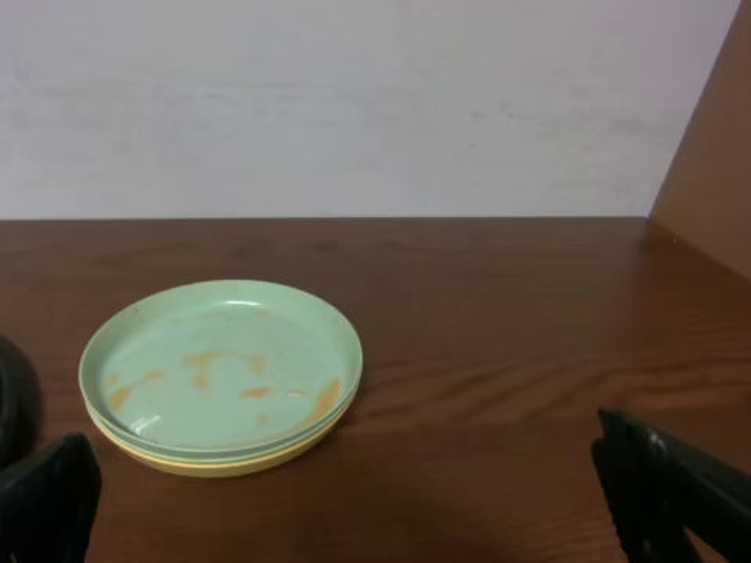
gripper advance to level with the mint-green plate near x=221, y=365 - 22.7 cm
lateral correction for the mint-green plate near x=221, y=365 - Left
